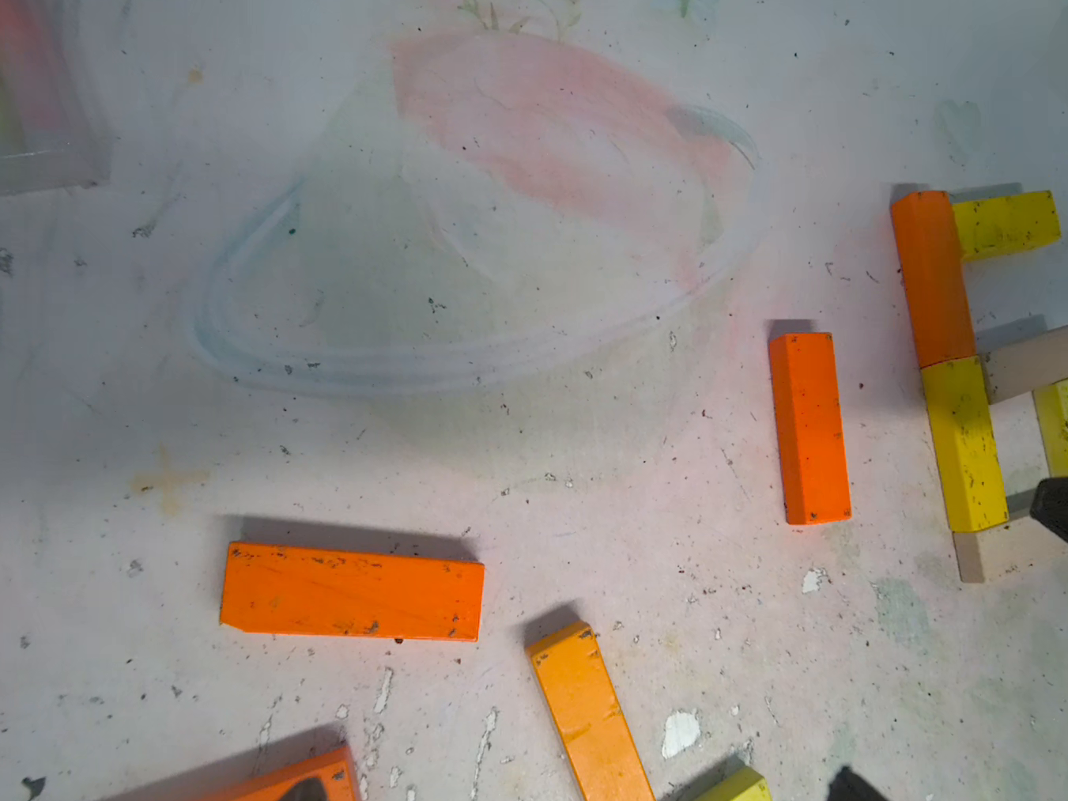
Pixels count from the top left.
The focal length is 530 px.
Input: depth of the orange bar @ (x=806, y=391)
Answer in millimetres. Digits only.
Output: 261
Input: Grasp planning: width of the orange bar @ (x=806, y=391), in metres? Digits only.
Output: 0.032
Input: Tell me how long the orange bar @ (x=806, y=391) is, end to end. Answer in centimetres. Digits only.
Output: 8.7
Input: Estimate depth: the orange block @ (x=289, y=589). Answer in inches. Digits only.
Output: 7.4
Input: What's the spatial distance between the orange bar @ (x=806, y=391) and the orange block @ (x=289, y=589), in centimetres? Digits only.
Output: 23.9
